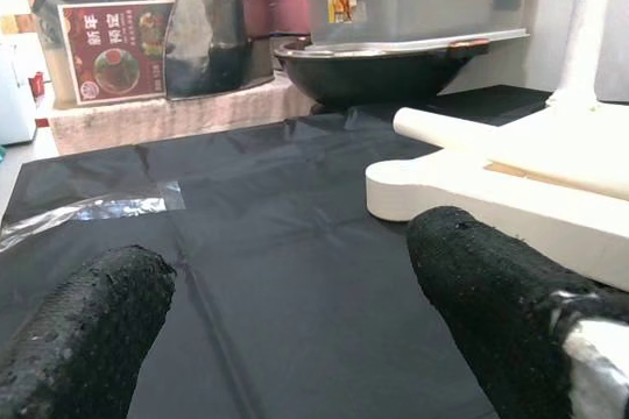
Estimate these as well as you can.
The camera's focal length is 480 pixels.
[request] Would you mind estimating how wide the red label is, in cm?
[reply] 18.5
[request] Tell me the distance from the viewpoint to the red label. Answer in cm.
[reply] 95.1
